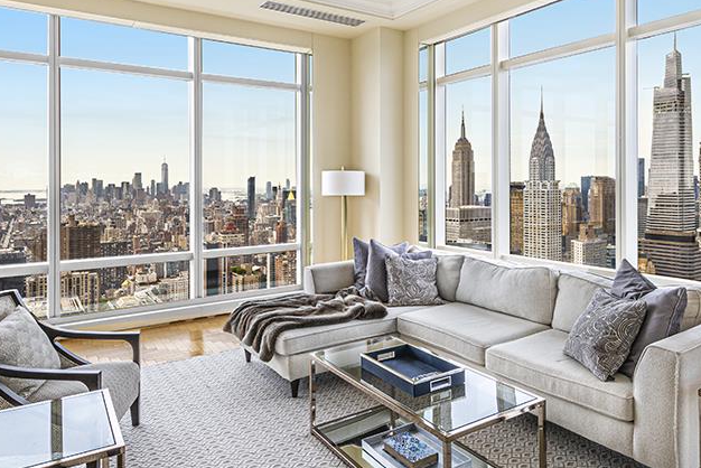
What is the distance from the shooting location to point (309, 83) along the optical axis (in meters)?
6.19

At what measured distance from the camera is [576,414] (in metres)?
2.76

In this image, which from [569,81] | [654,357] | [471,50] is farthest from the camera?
[471,50]

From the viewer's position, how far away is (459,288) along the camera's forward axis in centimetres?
447

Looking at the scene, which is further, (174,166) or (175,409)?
(174,166)

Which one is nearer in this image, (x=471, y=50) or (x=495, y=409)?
(x=495, y=409)

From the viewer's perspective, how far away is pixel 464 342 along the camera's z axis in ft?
11.5

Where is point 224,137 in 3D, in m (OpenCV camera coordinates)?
(-1.33, -1.06, 5.82)

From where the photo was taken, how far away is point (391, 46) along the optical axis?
5.80 meters

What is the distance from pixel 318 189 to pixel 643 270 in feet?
11.4

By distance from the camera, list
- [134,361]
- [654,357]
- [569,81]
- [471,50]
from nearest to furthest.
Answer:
[654,357], [134,361], [569,81], [471,50]

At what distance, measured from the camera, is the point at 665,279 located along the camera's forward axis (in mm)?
3635

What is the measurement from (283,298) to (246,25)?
9.98ft

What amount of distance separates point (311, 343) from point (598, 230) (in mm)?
2347

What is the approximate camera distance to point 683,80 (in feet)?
11.5

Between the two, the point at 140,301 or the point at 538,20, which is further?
the point at 140,301

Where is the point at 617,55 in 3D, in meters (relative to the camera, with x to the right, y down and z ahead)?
(2.00, -1.34, 3.88)

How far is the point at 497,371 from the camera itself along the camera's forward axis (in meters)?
3.23

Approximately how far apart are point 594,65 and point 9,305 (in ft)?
14.0

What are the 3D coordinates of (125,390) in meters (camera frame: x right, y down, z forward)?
(-1.15, 0.79, 2.96)

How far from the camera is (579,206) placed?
429 centimetres

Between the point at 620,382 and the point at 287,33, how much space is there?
15.7 ft

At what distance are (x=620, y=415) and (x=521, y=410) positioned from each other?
1.71 feet
